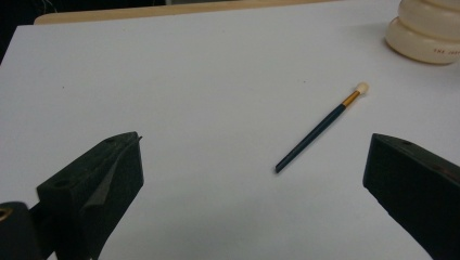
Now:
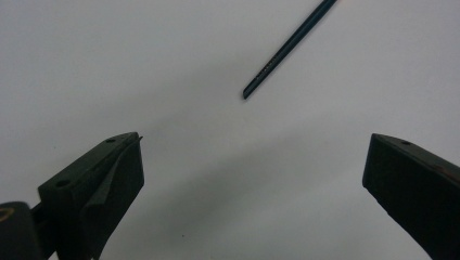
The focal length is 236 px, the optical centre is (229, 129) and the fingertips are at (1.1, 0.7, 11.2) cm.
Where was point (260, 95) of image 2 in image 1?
[290, 172]
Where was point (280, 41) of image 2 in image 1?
[304, 132]
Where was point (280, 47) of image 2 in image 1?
[304, 136]
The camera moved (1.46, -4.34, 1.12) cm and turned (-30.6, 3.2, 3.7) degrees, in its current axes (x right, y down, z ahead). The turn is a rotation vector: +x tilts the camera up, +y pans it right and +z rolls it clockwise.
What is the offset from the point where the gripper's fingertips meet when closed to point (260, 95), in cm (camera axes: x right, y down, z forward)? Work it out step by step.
Match in image 1: (290, 172)
Lens distortion: small
Without the rotation = (290, 172) rotated by (30.6, -3.2, -3.7) degrees = (277, 38)
Shift in y = 38 − 95 = -57 px
Pixels from centre = 38 − 129 = -91 px
Depth = (focal length × move down − pixels from centre × move ahead) ÷ shift = (236 × (-4.34) − (-91) × 1.12) ÷ (-57) = (-1024.24 − (-101.92)) ÷ (-57) = -922.32 ÷ (-57) = 16.2 cm
Right of the camera = (x − centre x) × depth ÷ focal length = (260 − 229) × 16.2 ÷ 236 = 2.1 cm
Down from the camera = (y − centre y) × depth ÷ focal length = (95 − 129) × 16.2 ÷ 236 = -2.3 cm
Offset = (right, down, depth) − fingertips = (2.1, -2.3, 16.2) − (1.1, 0.7, 11.2) = (1.0, -3.0, 5.0) cm
Would closing now pinch that exact spot? no
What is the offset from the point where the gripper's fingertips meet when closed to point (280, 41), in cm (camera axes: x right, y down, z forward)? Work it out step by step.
Match in image 1: (304, 132)
Lens distortion: small
Without the rotation = (304, 132) rotated by (30.6, -3.2, -3.7) degrees = (296, -11)
Shift in y = -11 − 41 = -52 px
Pixels from centre = -11 − 129 = -140 px
Depth = (focal length × move down − pixels from centre × move ahead) ÷ shift = (236 × (-4.34) − (-140) × 1.12) ÷ (-52) = (-1024.24 − (-156.8)) ÷ (-52) = -867.44 ÷ (-52) = 16.7 cm
Right of the camera = (x − centre x) × depth ÷ focal length = (280 − 229) × 16.7 ÷ 236 = 3.6 cm
Down from the camera = (y − centre y) × depth ÷ focal length = (41 − 129) × 16.7 ÷ 236 = -6.2 cm
Offset = (right, down, depth) − fingertips = (3.6, -6.2, 16.7) − (1.1, 0.7, 11.2) = (2.5, -6.9, 5.5) cm
Would closing now pinch that exact spot? no
